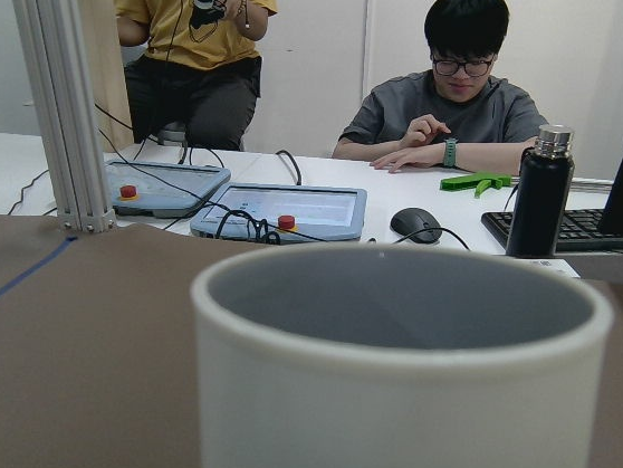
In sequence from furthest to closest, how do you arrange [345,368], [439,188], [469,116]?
1. [469,116]
2. [439,188]
3. [345,368]

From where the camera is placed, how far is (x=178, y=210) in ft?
3.192

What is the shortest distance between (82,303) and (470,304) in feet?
1.647

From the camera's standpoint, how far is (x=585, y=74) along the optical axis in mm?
2213

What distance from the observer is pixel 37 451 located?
374 millimetres

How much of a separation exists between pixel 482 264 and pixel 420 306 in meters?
0.020

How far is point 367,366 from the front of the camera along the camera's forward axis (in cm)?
7.1

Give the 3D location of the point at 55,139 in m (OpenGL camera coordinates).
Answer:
(-0.310, 0.115, -0.636)

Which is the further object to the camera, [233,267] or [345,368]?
[233,267]

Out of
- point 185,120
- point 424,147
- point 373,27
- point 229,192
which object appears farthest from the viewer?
point 373,27

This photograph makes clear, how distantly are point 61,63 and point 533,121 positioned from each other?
1084 millimetres

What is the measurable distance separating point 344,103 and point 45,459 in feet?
7.528

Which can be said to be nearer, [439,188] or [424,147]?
[439,188]

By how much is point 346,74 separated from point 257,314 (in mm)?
2432

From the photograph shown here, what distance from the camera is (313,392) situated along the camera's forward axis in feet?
0.238

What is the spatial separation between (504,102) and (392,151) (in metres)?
0.334

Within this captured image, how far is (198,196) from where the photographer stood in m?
1.006

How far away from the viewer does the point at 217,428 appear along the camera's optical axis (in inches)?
3.48

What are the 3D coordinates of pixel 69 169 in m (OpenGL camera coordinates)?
(-0.300, 0.080, -0.651)

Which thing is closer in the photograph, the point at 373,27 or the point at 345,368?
the point at 345,368

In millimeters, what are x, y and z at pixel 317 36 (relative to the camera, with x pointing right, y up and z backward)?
(29, 909, -2385)

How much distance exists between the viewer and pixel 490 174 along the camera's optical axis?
1164mm

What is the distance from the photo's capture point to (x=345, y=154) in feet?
4.696
